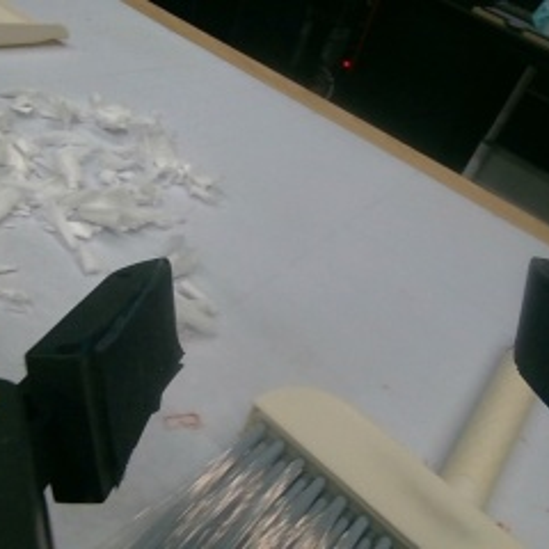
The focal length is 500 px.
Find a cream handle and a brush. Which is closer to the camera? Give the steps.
Cream handle: at (492, 428), depth: about 23.2 cm
Brush: at (316, 486), depth: about 17.4 cm
Depths: 17.4 < 23.2
Closer: brush
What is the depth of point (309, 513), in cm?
17.0
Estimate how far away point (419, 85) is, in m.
1.76
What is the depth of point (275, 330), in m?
0.25
